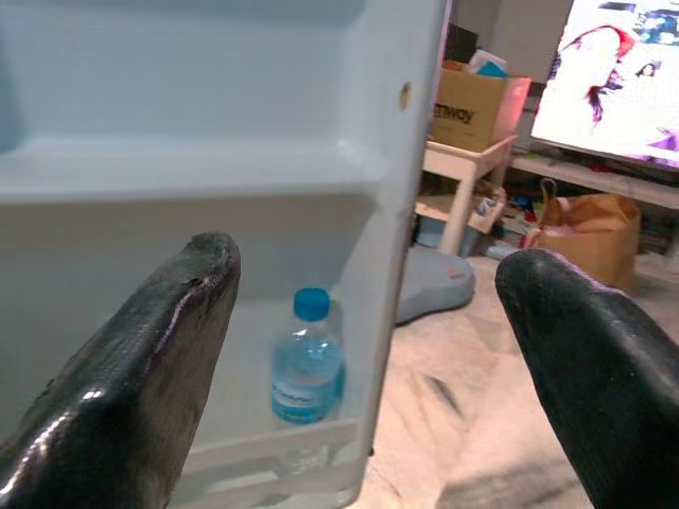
pixel column 110, row 40 vs pixel column 295, row 384 nearer - Pixel column 110, row 40.
pixel column 215, row 140 vs pixel column 476, row 385 nearer - Pixel column 215, row 140.
Distance (pixel column 215, row 140, pixel column 476, row 385) - 891 mm.
pixel column 187, row 45 depth (from camera) - 265 mm.
pixel column 389, row 212 z-depth - 279 mm.
